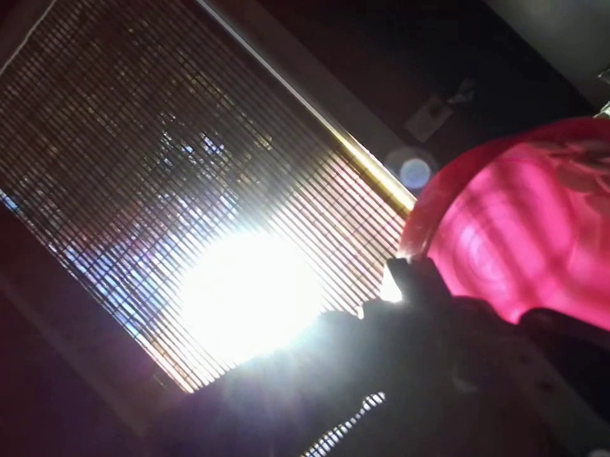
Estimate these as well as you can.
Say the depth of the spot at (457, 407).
0.08 m
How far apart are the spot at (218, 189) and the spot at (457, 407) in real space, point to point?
1.32 m
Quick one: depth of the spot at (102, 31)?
1.41 m
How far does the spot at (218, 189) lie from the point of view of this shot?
1.36 m
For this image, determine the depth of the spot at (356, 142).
1.28 m
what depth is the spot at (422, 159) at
1.26 m
